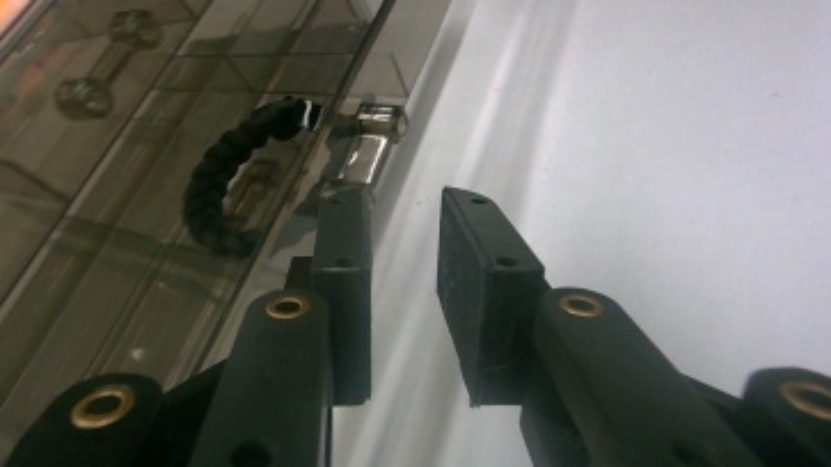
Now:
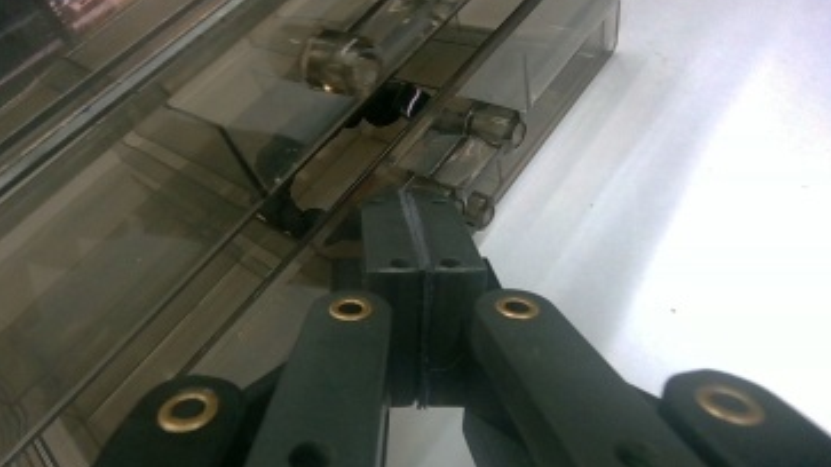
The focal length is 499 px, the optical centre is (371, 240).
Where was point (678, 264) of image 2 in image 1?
[424, 171]
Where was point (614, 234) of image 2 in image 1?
hidden
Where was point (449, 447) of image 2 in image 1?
hidden
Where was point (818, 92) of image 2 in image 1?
[507, 18]
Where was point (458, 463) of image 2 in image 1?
hidden
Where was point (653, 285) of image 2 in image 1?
[408, 191]
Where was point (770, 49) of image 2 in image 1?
out of view
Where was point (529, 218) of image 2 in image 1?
hidden
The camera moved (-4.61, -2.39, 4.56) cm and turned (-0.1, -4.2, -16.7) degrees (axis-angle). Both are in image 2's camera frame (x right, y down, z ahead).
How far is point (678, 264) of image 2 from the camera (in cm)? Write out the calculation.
Match in image 1: (424, 171)
Lens distortion: small
With the camera's turn undone = (424, 171) rotated by (0.1, 4.2, 16.7) degrees = (479, 193)
Shift in x = 479 − 678 = -199 px
Pixels from centre = 479 − 371 = 108 px
Depth = (focal length × move right − pixels from centre × move ahead) ÷ shift = (499 × (-4.61) − 108 × 4.56) ÷ (-199) = (-2300.39 − 492.48) ÷ (-199) = -2792.87 ÷ (-199) = 14.0 cm
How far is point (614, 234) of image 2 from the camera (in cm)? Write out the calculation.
Match in image 1: hidden, so can't triangulate
Estimated depth ≈ 14.9 cm
